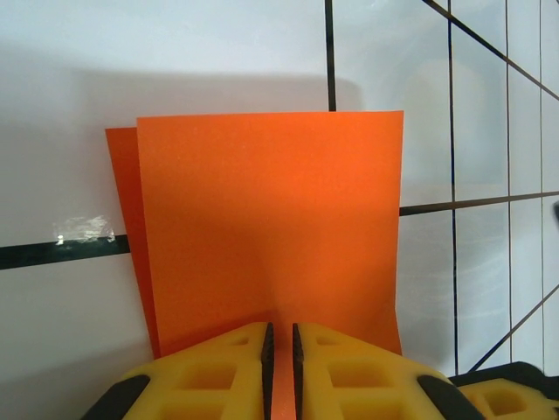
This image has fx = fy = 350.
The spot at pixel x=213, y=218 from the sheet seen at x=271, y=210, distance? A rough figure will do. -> 16 millimeters
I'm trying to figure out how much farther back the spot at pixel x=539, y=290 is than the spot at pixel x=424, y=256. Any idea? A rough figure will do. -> 149 millimeters
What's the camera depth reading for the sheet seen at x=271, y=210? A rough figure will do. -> 90 millimeters
